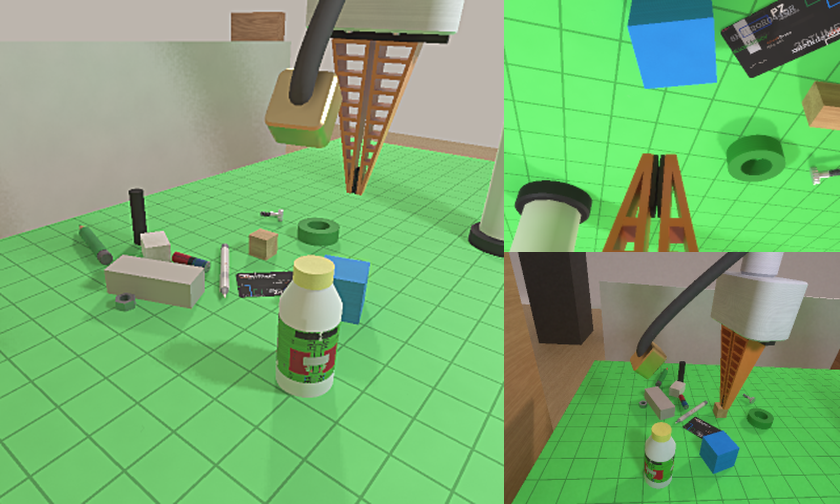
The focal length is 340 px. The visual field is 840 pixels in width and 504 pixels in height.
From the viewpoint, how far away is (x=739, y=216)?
18.55 inches

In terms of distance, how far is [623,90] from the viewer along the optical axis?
0.956 feet

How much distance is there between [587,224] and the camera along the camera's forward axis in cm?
49.8

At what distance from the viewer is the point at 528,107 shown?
0.310 metres

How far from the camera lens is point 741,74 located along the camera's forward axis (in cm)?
27.5

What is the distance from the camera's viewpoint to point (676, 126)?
326 millimetres

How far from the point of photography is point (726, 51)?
25.8cm
